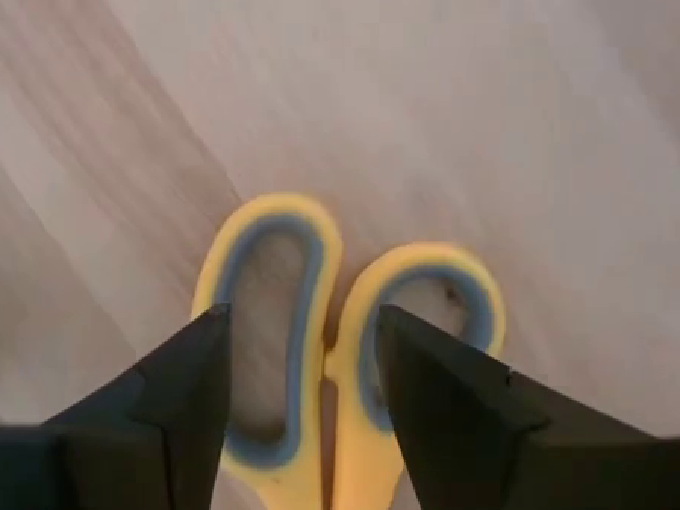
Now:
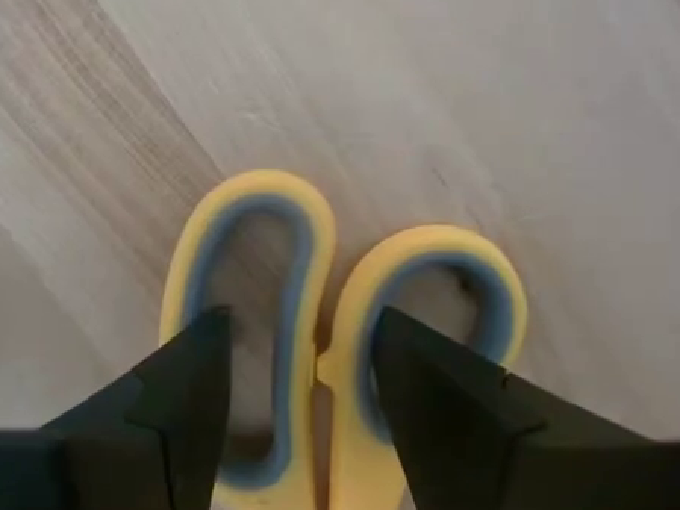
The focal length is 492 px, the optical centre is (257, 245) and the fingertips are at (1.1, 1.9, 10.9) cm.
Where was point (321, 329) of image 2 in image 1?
[328, 331]
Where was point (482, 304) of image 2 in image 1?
[467, 310]
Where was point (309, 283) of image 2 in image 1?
[318, 291]
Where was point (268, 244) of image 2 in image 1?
[284, 259]
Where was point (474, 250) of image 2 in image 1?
[459, 263]
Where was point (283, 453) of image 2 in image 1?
[294, 438]
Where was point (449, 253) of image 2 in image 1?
[437, 266]
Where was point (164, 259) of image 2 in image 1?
[191, 270]
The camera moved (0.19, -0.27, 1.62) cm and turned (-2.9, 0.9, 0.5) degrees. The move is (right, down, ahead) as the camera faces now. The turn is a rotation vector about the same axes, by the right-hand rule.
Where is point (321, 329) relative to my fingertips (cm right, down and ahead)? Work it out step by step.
In image 1: (328, 331)
Lens distortion: small
Without the rotation = (328, 331) rotated by (2.9, -0.9, -0.5) degrees = (320, 305)
Shift in y = 305 − 329 = -24 px
Pixels from centre = 305 − 245 = 60 px
Depth = (focal length × move down − pixels from centre × move ahead) ÷ shift = (492 × (-0.27) − 60 × 1.62) ÷ (-24) = (-132.84 − 97.2) ÷ (-24) = -230.04 ÷ (-24) = 9.6 cm
Right of the camera = (x − centre x) × depth ÷ focal length = (321 − 257) × 9.6 ÷ 492 = 1.2 cm
Down from the camera = (y − centre y) × depth ÷ focal length = (329 − 245) × 9.6 ÷ 492 = 1.6 cm
From the fingertips = (right, down, depth) − fingertips = (1.2, 1.6, 9.6) − (1.1, 1.9, 10.9) = (0.1, -0.3, -1.3) cm
Is that point where the fingertips would close? yes
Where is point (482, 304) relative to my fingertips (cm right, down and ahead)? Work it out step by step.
In image 1: (467, 310)
Lens distortion: small
Without the rotation = (467, 310) rotated by (2.9, -0.9, -0.5) degrees = (457, 283)
Shift in x = 457 − 482 = -25 px
Pixels from centre = 457 − 257 = 200 px
Depth = (focal length × move right − pixels from centre × move ahead) ÷ shift = (492 × 0.19 − 200 × 1.62) ÷ (-25) = (93.48 − 324) ÷ (-25) = -230.52 ÷ (-25) = 9.2 cm
Right of the camera = (x − centre x) × depth ÷ focal length = (482 − 257) × 9.2 ÷ 492 = 4.2 cm
Down from the camera = (y − centre y) × depth ÷ focal length = (304 − 245) × 9.2 ÷ 492 = 1.1 cm
From the fingertips = (right, down, depth) − fingertips = (4.2, 1.1, 9.2) − (1.1, 1.9, 10.9) = (3.1, -0.8, -1.7) cm
Is that point where the fingertips would close? maybe
